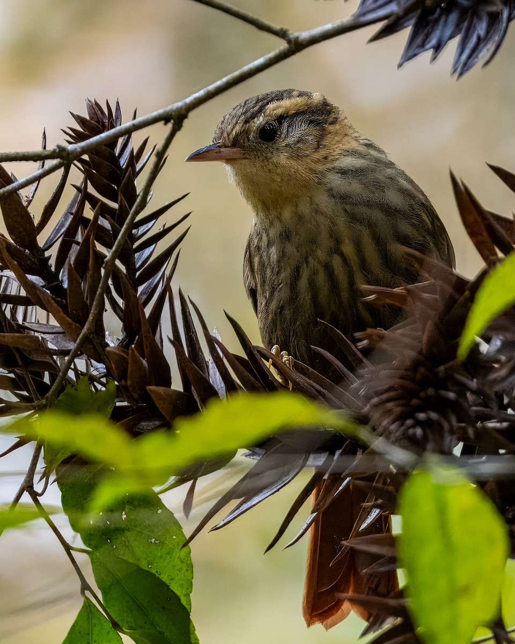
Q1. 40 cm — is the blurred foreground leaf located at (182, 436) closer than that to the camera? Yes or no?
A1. Yes.

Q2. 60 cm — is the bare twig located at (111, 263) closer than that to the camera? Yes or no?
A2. Yes.

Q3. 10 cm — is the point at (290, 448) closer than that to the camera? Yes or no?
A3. No.

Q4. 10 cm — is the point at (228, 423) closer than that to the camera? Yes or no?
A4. No.

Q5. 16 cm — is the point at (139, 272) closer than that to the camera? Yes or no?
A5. No.

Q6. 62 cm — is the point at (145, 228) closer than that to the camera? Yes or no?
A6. Yes.

